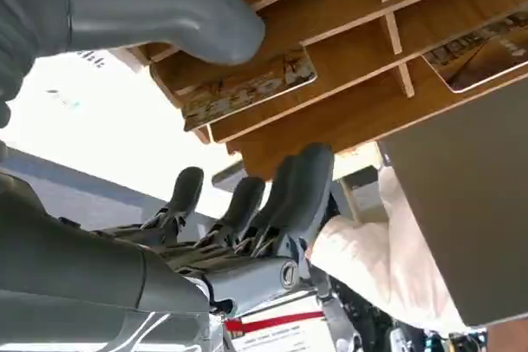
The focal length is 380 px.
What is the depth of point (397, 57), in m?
0.17
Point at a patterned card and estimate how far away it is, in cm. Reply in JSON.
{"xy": [246, 90], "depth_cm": 15.5}
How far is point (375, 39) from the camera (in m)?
0.18
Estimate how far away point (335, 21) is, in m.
0.16
